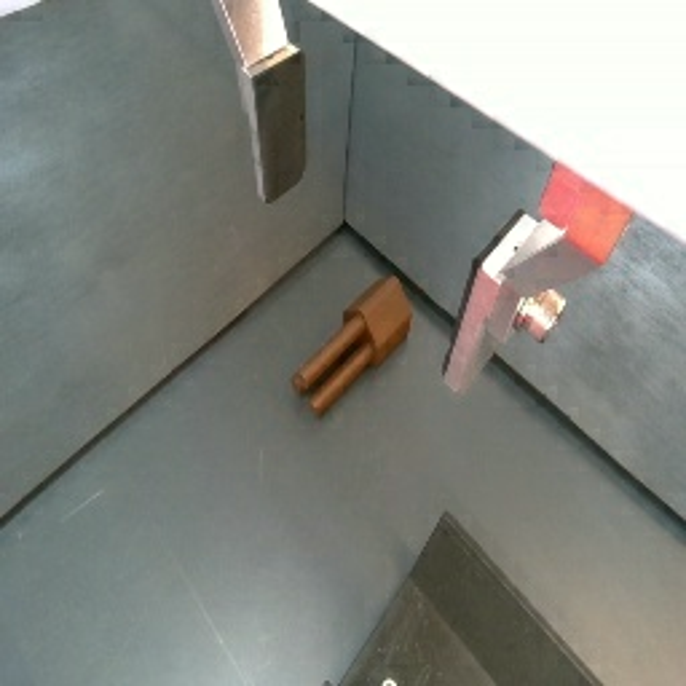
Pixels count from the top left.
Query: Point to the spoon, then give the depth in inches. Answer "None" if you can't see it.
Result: None
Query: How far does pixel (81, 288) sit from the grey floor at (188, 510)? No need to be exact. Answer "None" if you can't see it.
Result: 6 inches
